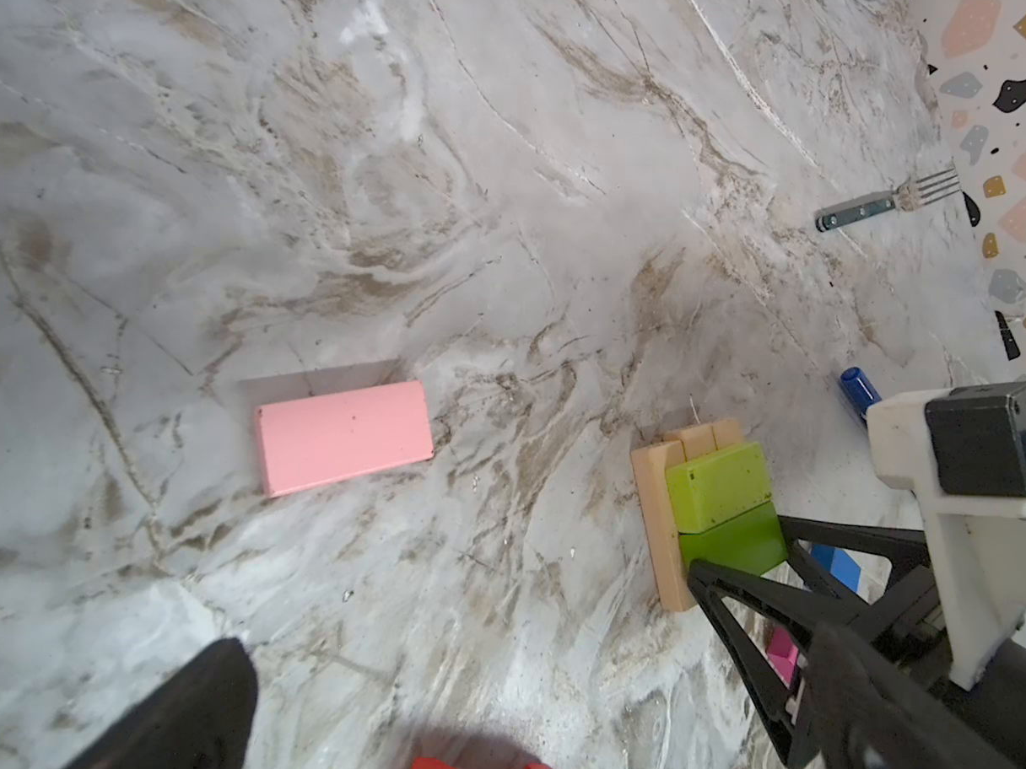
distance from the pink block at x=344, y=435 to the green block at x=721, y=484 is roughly 0.18 meters
